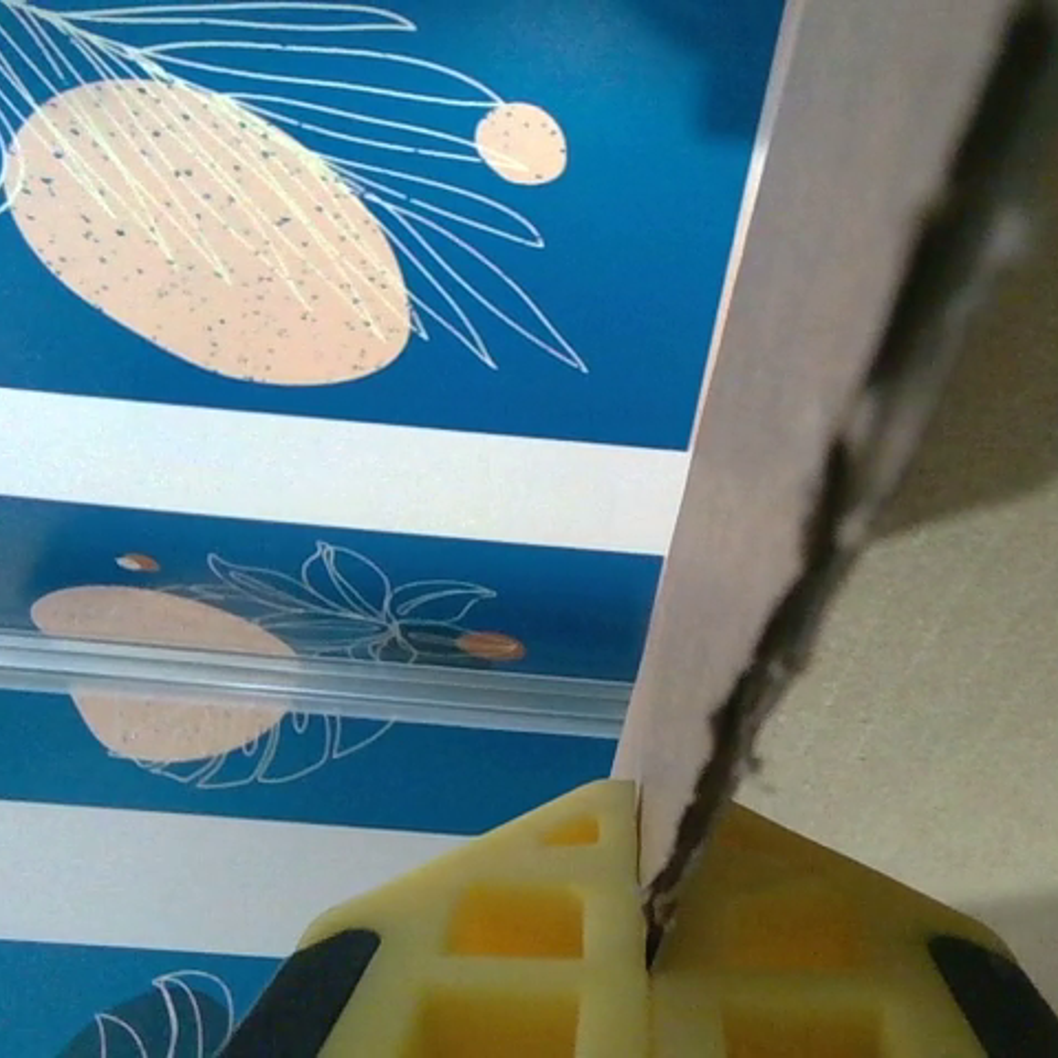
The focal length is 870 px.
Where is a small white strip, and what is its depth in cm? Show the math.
Pixel: (31, 871)
Endpoints: (191, 951), (200, 815)
Span in the image = √((200 - 191)² + (951 - 815)²) = 136 px
Actual span ≈ 11.0 cm
Distance = focal length · actual span / span in the image = 870 · 11.0 / 136 = 70.4 cm
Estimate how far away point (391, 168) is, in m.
0.344
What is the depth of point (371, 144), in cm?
33.5
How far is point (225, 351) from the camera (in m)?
0.443
